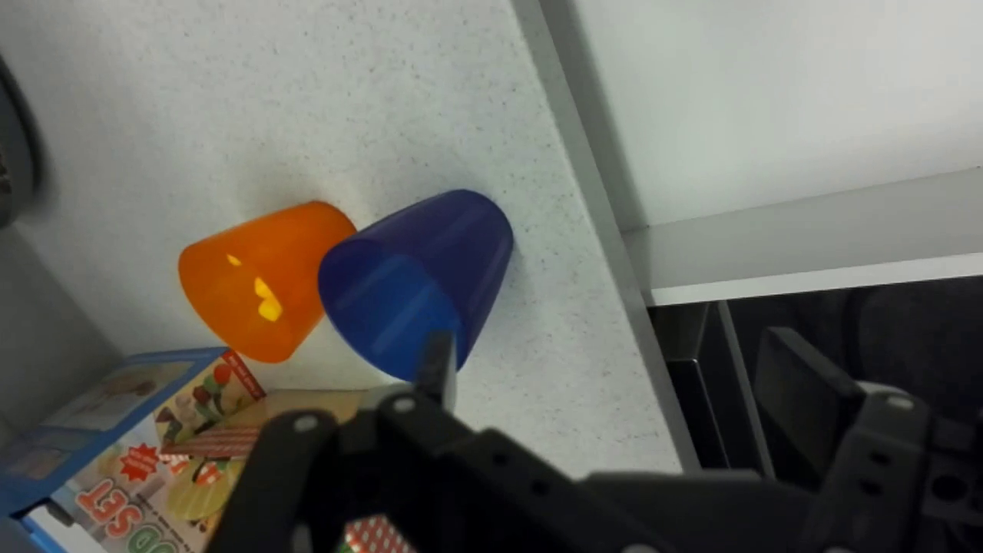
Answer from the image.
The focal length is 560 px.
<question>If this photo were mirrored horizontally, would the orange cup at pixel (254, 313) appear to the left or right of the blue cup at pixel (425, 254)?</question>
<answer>right</answer>
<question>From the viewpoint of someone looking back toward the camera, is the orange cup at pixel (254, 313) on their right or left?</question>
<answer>right</answer>
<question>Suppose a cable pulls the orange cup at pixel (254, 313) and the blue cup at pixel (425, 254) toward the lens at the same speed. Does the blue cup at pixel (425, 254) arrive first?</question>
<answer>yes</answer>
